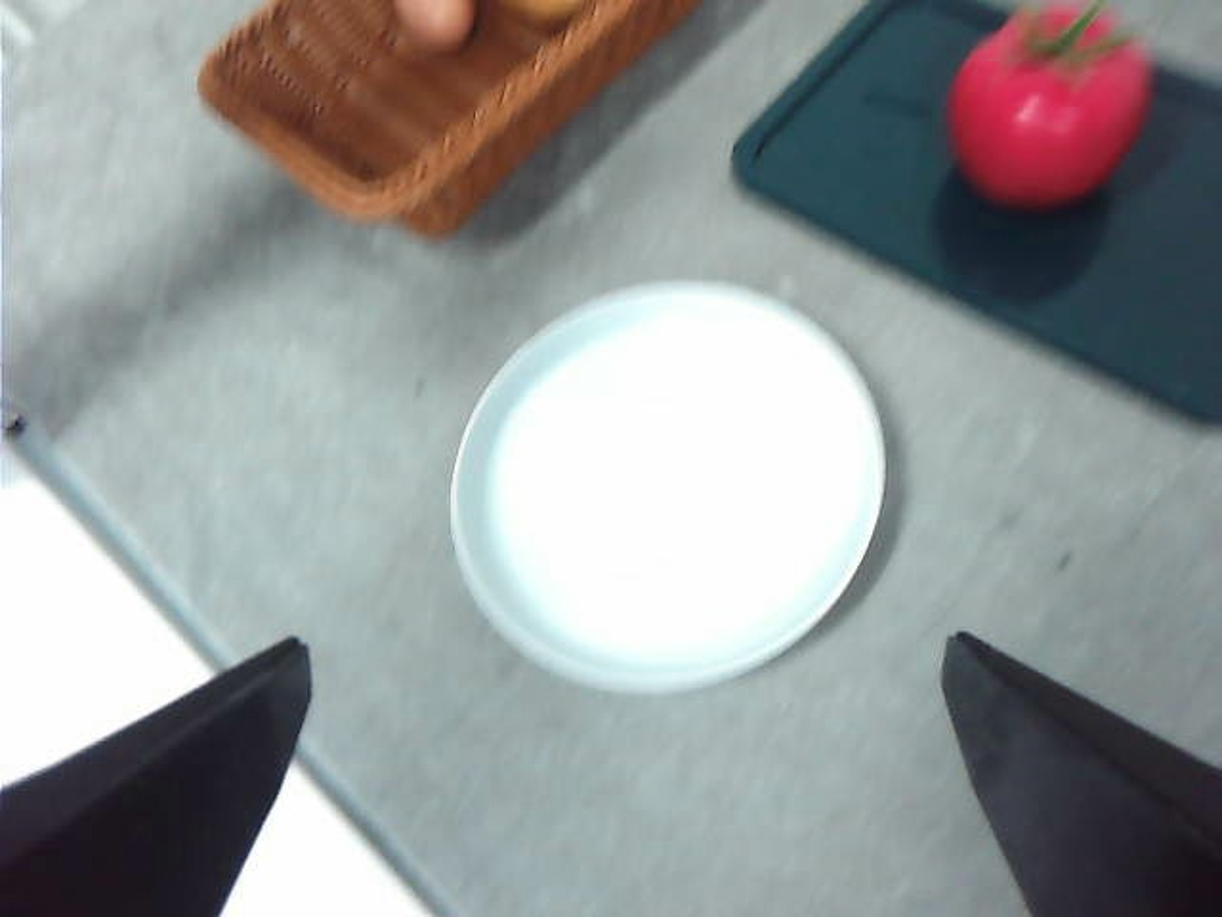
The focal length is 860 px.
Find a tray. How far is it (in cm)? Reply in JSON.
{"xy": [1146, 268], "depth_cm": 36.8}
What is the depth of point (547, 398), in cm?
40.8
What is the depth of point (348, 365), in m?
0.451
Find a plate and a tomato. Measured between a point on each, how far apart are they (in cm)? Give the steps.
Plate: at (669, 482), depth ≈ 37.8 cm
Tomato: at (1049, 111), depth ≈ 34.3 cm
Gap in the image plane ≈ 21.0 cm
Depth gap = 37.8 - 34.3 = 3.5 cm
Straight-line distance = √(gap in the image plane² + depth gap²) = √(21.0² + 3.5²) = 21.3 cm
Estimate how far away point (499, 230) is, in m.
0.466
